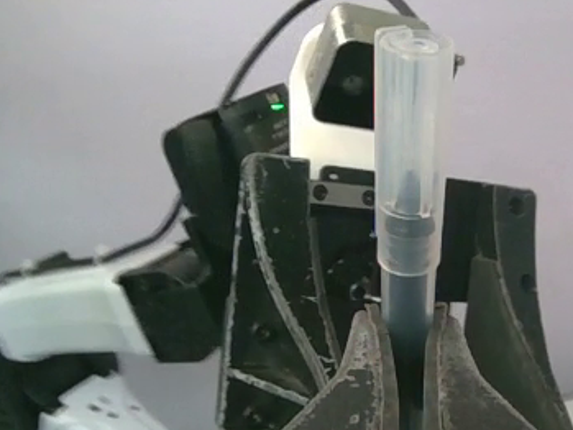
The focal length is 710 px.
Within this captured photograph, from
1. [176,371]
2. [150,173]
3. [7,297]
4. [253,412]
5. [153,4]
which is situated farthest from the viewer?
[176,371]

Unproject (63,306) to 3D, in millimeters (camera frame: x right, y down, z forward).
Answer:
(-139, 59, 483)

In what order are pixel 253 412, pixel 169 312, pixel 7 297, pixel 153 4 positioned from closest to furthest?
pixel 253 412
pixel 169 312
pixel 7 297
pixel 153 4

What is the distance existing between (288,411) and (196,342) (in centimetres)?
16.5

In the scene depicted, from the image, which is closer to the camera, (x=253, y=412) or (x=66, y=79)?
(x=253, y=412)

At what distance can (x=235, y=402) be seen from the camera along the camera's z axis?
0.803 ft

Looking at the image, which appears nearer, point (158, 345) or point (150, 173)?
point (158, 345)

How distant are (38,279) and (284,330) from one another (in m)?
0.323

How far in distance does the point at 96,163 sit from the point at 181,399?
284 millimetres

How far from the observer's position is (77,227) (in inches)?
28.14

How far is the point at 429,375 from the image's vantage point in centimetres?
10.4

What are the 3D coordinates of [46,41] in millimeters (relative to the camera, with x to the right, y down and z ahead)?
(-196, -145, 649)

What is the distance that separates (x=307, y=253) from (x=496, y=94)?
54.2 centimetres

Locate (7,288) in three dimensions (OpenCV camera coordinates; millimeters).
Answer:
(-188, 51, 528)

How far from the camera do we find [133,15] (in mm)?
648

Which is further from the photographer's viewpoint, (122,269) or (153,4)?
(153,4)

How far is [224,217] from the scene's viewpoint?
0.360m

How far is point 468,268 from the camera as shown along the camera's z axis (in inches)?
10.80

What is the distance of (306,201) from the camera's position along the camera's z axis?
0.246 m

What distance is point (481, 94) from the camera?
716 mm

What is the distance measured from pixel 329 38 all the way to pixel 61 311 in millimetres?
294

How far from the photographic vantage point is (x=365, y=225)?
27.0 cm

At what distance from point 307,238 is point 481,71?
52.7 cm
